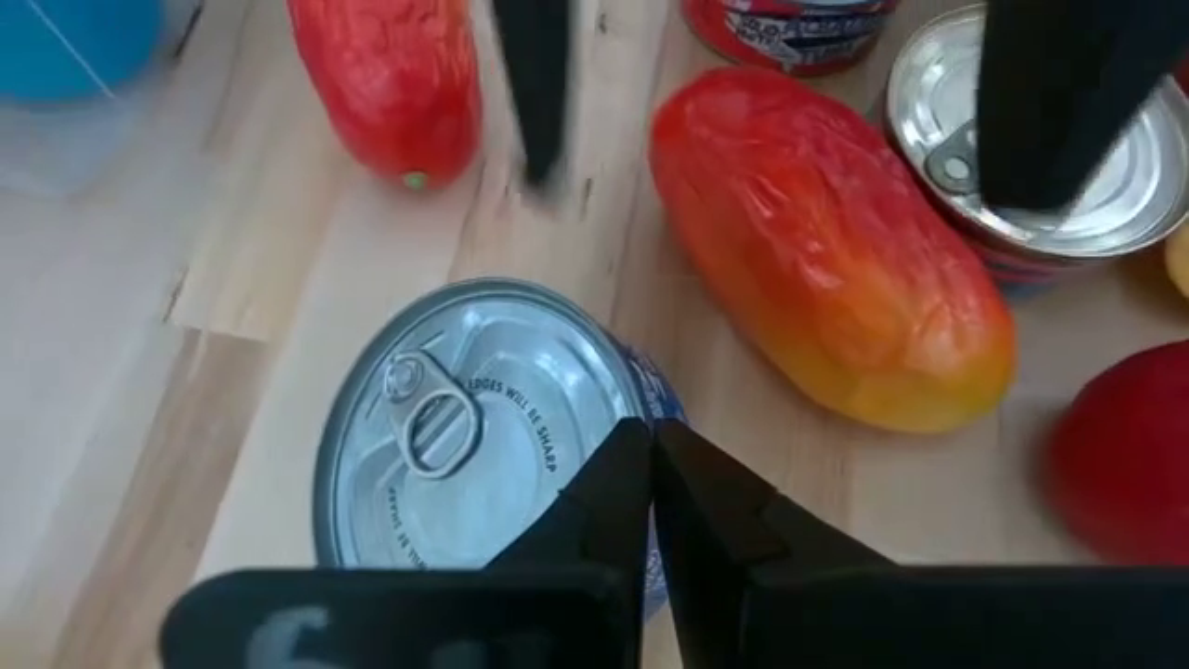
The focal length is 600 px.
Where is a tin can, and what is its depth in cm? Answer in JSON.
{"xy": [493, 387], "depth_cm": 12.6}
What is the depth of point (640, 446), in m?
0.091
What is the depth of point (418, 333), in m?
0.134
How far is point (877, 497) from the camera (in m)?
0.173
